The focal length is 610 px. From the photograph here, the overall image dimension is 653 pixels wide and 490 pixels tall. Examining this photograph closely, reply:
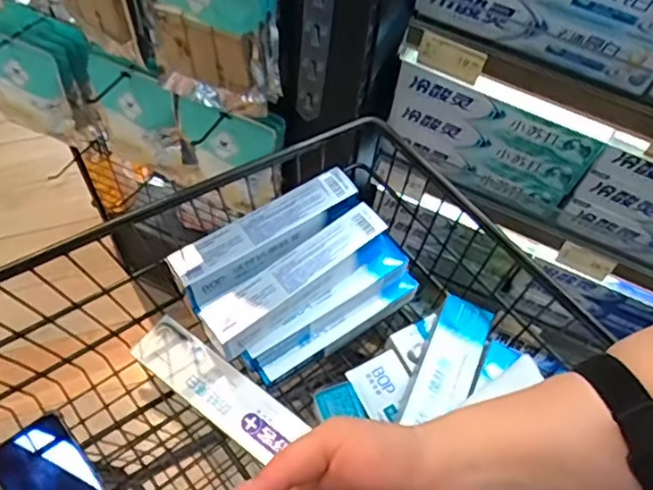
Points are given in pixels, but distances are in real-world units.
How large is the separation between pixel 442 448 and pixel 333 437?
5.7cm

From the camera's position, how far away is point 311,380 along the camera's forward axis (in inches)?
48.36

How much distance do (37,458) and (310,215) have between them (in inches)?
14.04

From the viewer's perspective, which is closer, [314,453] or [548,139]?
[314,453]

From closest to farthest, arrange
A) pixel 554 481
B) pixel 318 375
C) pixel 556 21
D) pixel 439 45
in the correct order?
1. pixel 554 481
2. pixel 556 21
3. pixel 439 45
4. pixel 318 375

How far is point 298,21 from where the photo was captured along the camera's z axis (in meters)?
0.611

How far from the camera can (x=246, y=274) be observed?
23.79 inches

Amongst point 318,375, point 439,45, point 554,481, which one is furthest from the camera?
point 318,375

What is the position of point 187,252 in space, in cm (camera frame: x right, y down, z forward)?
(-13.1, 0.7, 57.1)

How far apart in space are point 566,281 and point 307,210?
1.446 ft

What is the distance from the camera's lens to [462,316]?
0.619 metres

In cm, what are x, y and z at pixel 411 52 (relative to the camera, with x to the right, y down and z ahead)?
(8.7, -19.8, 62.5)

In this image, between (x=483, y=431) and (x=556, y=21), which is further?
(x=556, y=21)

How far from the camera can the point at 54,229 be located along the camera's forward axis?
5.181 ft

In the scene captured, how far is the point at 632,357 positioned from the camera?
34.1 centimetres

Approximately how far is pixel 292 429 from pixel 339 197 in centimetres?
23.3

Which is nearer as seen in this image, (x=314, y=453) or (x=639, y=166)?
(x=314, y=453)

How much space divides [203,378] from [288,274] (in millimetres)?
144

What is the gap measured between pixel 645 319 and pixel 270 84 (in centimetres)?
62.9

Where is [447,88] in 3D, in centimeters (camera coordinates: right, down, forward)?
(13.1, -16.9, 66.1)

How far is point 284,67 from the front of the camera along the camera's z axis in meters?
0.675

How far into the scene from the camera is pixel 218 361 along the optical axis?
2.014 feet

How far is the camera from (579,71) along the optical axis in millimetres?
570
